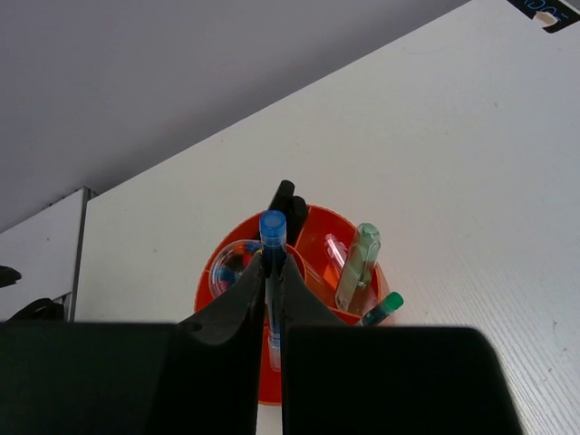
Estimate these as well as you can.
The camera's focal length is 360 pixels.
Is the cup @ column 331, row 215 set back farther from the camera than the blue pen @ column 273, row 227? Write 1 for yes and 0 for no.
1
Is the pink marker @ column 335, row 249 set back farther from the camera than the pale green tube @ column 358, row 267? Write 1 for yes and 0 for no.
1
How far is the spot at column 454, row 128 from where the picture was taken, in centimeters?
37.9 cm
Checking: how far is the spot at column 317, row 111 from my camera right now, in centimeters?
47.2 cm
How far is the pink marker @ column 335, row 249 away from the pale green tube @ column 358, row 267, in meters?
0.052 m
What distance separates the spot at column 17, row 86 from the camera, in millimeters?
447 mm
